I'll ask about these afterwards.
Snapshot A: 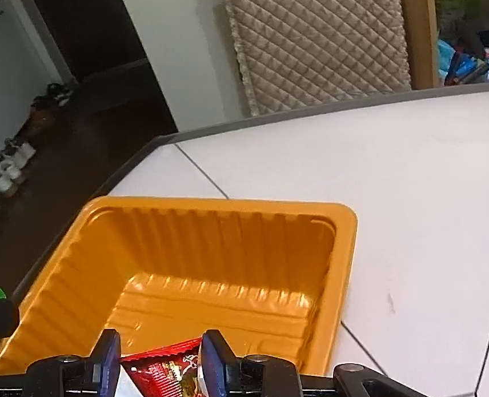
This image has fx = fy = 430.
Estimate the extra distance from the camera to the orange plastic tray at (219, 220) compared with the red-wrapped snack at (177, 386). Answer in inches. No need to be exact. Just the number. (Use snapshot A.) 7
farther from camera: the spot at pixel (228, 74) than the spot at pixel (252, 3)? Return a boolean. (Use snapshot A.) True
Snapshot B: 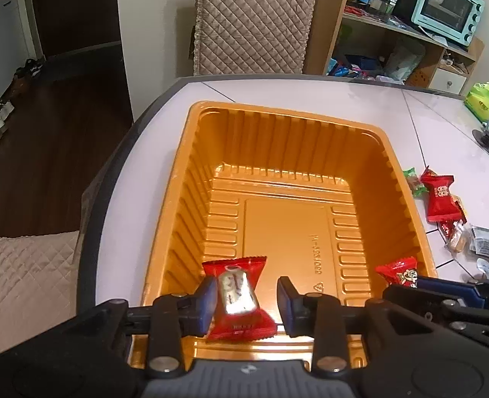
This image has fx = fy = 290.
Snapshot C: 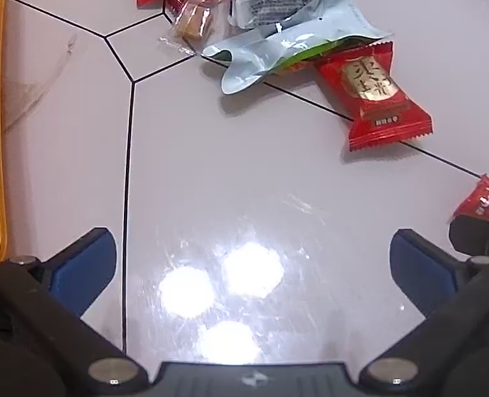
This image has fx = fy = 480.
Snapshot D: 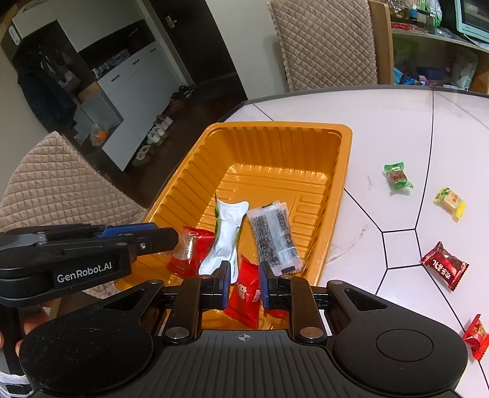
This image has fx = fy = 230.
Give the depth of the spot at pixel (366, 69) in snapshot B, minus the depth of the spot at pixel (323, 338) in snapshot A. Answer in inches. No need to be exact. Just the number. 37
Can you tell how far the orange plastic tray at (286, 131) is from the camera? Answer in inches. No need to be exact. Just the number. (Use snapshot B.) 12
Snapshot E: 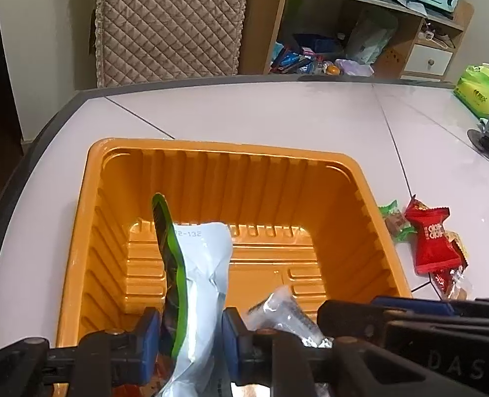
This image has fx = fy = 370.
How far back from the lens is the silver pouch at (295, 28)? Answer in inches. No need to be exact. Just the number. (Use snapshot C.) 11
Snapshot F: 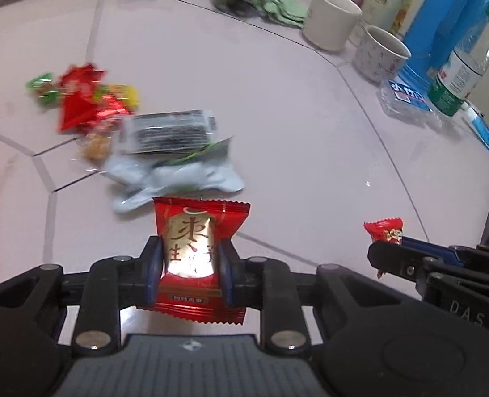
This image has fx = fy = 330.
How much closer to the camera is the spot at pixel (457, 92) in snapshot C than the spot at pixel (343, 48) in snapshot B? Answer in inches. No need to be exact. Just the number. 37
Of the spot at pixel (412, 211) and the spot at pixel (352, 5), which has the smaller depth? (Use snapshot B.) spot at pixel (412, 211)
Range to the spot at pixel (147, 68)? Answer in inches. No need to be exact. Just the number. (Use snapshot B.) 46
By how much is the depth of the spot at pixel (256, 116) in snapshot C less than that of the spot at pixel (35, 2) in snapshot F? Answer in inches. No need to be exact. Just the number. 4
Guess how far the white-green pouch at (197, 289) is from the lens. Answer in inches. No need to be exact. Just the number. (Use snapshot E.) 6
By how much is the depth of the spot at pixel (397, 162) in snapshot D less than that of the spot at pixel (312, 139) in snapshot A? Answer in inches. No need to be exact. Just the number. 7
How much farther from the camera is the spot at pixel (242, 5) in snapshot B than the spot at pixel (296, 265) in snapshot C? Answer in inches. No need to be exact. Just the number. 24
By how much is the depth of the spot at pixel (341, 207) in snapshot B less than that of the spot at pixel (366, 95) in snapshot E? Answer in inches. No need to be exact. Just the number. 10
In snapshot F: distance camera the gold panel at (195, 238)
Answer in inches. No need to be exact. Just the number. 6
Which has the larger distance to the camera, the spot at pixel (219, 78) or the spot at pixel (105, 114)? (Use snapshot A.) spot at pixel (105, 114)
